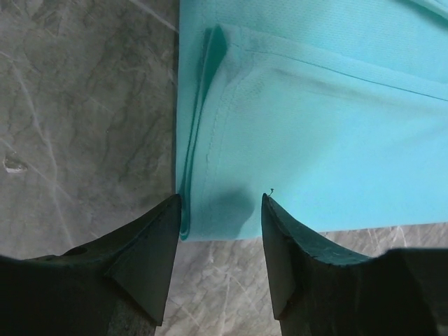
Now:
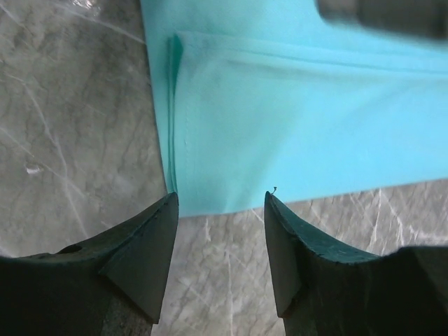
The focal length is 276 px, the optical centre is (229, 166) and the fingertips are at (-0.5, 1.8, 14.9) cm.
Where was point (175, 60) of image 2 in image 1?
[212, 59]
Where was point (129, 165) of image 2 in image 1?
[134, 174]
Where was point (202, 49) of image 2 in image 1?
[249, 51]
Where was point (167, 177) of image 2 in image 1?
[179, 192]
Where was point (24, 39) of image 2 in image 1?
[16, 2]
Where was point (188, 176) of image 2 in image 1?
[205, 196]
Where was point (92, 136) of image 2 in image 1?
[92, 136]
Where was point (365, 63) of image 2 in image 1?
[424, 90]
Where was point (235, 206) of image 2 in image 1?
[250, 233]
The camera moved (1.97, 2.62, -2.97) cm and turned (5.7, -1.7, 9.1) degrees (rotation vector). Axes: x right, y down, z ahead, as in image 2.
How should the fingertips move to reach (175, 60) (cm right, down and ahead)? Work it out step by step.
In image 1: (212, 59)
Lens distortion: small
With the camera's turn undone = (212, 59) rotated by (-5.7, 1.7, -9.1) degrees = (207, 93)
Disparity in y = 93 − 60 = 33 px
Pixels from centre = 93 − 166 = -73 px
Depth = (focal length × move down − pixels from centre × move ahead) ÷ disparity = (276 × 2.62 − (-73) × (-2.97)) ÷ 33 = (723.12 − 216.81) ÷ 33 = 506.31 ÷ 33 = 15.3 cm
Right of the camera = (x − centre x) × depth ÷ focal length = (175 − 229) × 15.3 ÷ 276 = -3.0 cm
Down from the camera = (y − centre y) × depth ÷ focal length = (60 − 166) × 15.3 ÷ 276 = -5.9 cm
Offset = (right, down, depth) − fingertips = (-3.0, -5.9, 15.3) − (-0.5, 1.8, 14.9) = (-2.5, -7.7, 0.4) cm
Is that point where the fingertips would close? no
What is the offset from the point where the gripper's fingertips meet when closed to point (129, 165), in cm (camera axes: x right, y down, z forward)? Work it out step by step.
In image 1: (134, 174)
Lens distortion: small
With the camera's turn undone = (134, 174) rotated by (-5.7, 1.7, -9.1) degrees = (147, 216)
Disparity in y = 216 − 165 = 51 px
Pixels from centre = 216 − 166 = 50 px
Depth = (focal length × move down − pixels from centre × move ahead) ÷ disparity = (276 × 2.62 − 50 × (-2.97)) ÷ 51 = (723.12 − (-148.5)) ÷ 51 = 871.62 ÷ 51 = 17.1 cm
Right of the camera = (x − centre x) × depth ÷ focal length = (129 − 229) × 17.1 ÷ 276 = -6.2 cm
Down from the camera = (y − centre y) × depth ÷ focal length = (165 − 166) × 17.1 ÷ 276 = -0.1 cm
Offset = (right, down, depth) − fingertips = (-6.2, -0.1, 17.1) − (-0.5, 1.8, 14.9) = (-5.7, -1.9, 2.2) cm
Is that point where the fingertips would close? no
